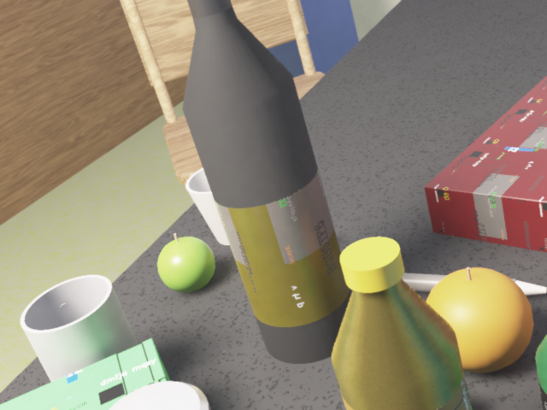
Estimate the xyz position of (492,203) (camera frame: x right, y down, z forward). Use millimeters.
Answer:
(204, -1, 664)

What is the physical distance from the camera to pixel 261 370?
24.24 inches

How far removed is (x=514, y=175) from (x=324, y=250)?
8.91 inches

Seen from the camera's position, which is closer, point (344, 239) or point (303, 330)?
point (303, 330)

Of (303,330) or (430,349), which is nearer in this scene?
(430,349)

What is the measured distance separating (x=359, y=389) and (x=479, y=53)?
0.941 meters

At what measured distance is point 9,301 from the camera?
2.211m

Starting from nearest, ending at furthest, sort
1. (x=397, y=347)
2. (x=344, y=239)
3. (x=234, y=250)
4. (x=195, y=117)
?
(x=397, y=347), (x=195, y=117), (x=234, y=250), (x=344, y=239)

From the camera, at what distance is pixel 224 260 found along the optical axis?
0.802 metres

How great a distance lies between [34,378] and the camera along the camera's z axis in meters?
0.699

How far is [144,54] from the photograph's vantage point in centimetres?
174.1

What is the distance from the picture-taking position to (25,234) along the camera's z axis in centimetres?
265.8

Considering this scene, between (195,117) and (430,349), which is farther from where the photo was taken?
(195,117)

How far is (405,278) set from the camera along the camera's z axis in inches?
25.60

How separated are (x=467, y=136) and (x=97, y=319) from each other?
1.822ft

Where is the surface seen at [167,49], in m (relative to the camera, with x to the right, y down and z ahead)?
(-0.260, -0.384, 1.758)

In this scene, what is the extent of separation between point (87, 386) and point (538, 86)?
621 mm

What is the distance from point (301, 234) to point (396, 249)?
20.8 cm

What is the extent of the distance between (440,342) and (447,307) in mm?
161

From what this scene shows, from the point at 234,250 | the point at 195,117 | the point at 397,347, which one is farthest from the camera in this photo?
the point at 234,250

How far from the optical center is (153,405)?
1.439 feet

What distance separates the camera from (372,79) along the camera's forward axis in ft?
3.999

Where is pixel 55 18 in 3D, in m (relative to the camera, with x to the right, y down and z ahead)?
(-0.911, -0.783, 2.994)
